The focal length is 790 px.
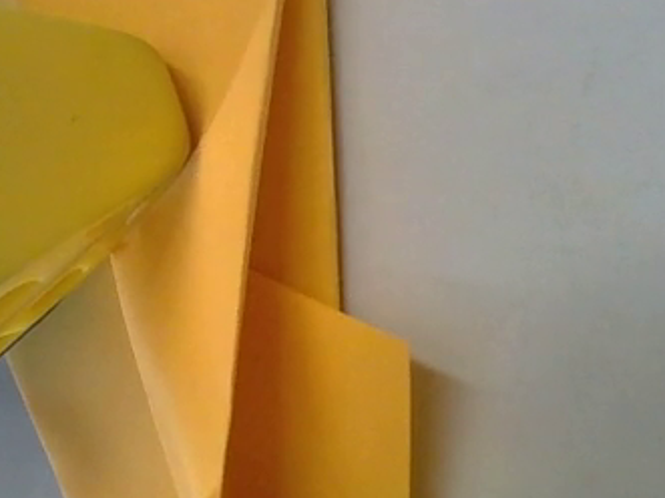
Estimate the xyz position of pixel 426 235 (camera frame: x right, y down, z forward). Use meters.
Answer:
(0.009, -0.001, 0.076)

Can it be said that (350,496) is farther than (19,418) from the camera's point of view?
No

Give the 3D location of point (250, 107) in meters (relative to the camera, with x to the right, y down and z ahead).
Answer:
(-0.009, -0.015, 0.082)

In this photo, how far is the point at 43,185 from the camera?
74 millimetres

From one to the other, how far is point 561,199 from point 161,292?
47mm

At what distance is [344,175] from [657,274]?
0.031 metres

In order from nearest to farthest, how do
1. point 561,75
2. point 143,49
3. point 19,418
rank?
point 561,75 < point 143,49 < point 19,418

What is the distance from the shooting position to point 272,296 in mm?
85

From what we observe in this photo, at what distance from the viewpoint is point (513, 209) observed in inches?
2.75

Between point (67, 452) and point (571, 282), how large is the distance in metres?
0.090

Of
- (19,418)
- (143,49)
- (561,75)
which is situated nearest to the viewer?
(561,75)

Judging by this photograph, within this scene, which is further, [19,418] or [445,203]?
[19,418]

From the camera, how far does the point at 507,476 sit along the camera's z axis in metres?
0.071

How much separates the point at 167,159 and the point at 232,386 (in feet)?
0.085

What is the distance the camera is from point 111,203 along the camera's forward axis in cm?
7.9

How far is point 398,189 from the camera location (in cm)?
7.8

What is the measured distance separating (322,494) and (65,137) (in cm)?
4.5

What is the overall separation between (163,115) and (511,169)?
38 millimetres

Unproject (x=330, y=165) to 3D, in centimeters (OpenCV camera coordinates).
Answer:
(0.0, -0.8, 8.1)

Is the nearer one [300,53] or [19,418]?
[300,53]

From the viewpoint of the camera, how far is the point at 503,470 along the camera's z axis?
2.82 inches

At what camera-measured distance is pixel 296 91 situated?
0.082 metres

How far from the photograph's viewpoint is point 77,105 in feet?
0.258
